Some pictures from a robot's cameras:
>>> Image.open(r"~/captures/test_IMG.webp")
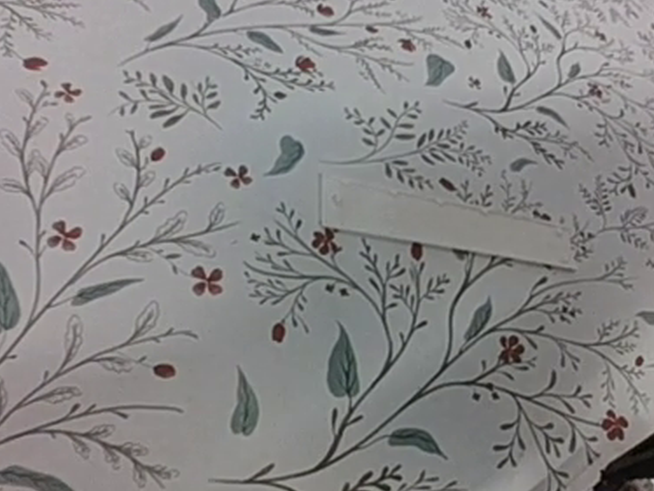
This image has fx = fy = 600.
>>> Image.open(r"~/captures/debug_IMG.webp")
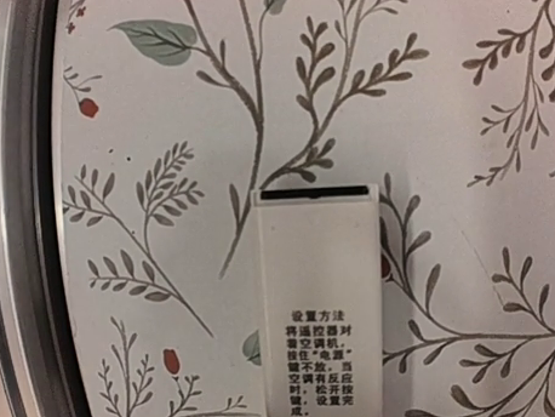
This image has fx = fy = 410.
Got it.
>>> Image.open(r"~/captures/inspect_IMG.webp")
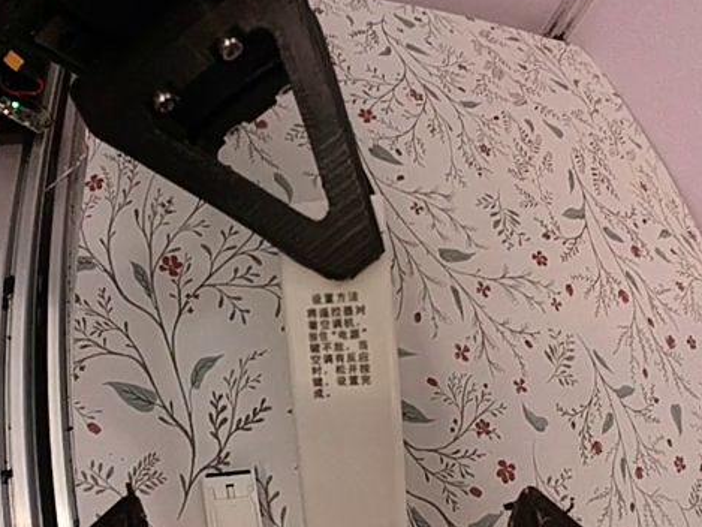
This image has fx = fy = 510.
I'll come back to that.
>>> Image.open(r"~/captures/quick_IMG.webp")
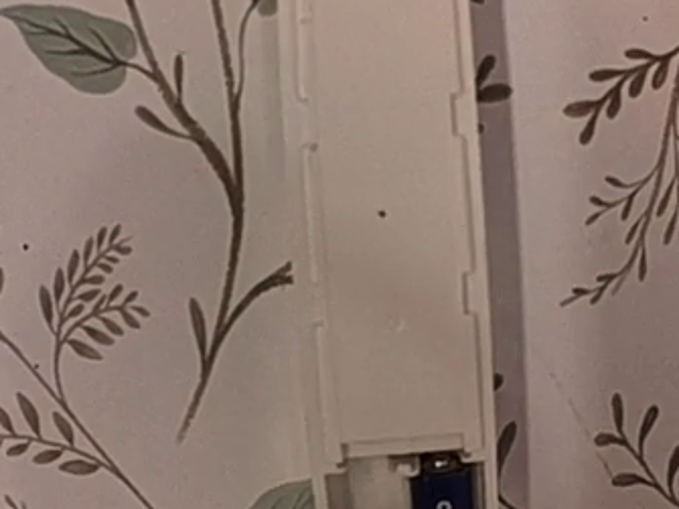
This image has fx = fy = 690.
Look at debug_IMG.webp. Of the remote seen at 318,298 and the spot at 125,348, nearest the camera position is the remote seen at 318,298.
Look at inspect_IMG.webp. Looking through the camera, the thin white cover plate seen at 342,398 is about 12.6 centimeters away.
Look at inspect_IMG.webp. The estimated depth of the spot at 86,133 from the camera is 36.2 centimeters.
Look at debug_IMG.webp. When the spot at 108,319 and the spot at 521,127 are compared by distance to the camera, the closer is the spot at 521,127.
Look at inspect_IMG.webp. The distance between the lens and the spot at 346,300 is 12.6 centimeters.
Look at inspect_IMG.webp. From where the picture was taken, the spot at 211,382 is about 29.9 centimeters away.
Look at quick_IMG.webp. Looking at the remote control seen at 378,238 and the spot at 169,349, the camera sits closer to the remote control seen at 378,238.
